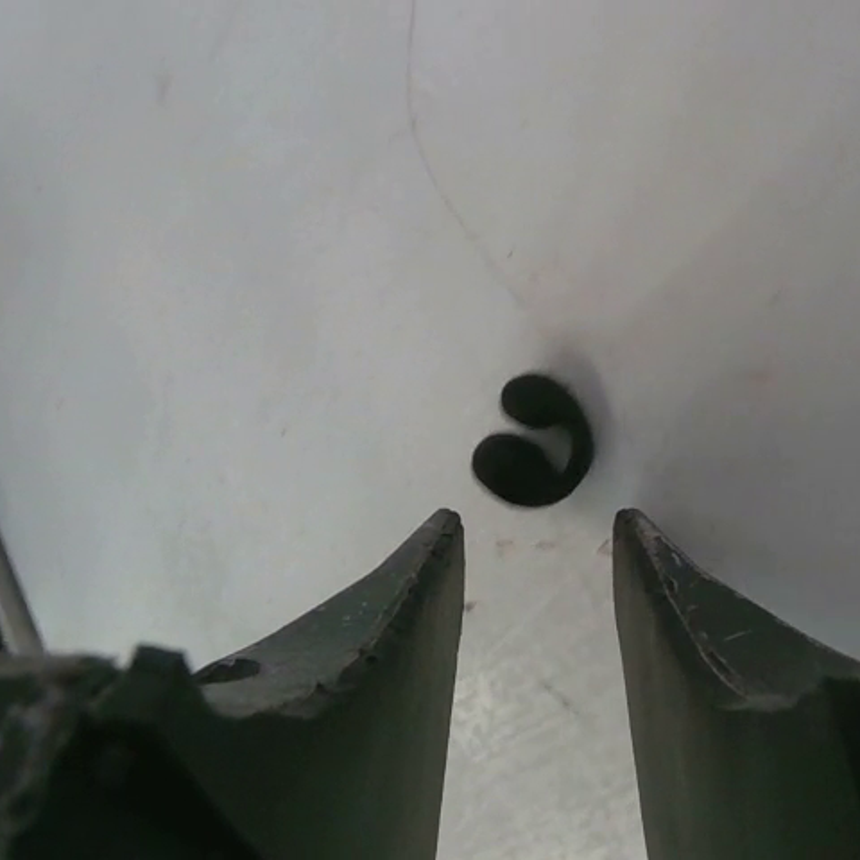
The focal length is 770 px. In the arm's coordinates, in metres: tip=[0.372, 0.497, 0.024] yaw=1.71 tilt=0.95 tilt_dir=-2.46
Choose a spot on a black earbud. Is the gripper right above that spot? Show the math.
Black earbud: pixel (531, 452)
Where the gripper would land: (573, 511)
Gap right in the picture ≈ -0.009 m
Gap up in the picture ≈ 0.012 m
Picture right, in the arm's axes = (cos(yaw), sin(yaw)) = (cos(1.71), sin(1.71)) = (-0.139, 0.990)
Picture up, in the arm's axes = (-sin(yaw), cos(yaw)) = (-0.990, -0.139)
Move = gap right × picture right + gap up × picture up = -0.009 × (-0.139, 0.990) + 0.012 × (-0.990, -0.139) = (-0.011, -0.011) m
Goal = tip + move = (0.372, 0.497) + (-0.011, -0.011) = (0.361, 0.486) m
Length of the move = √((-0.011)² + (-0.011)²) = 0.016 m
Lined up (within 0.02 m)? 0.016 < 0.02, so yes
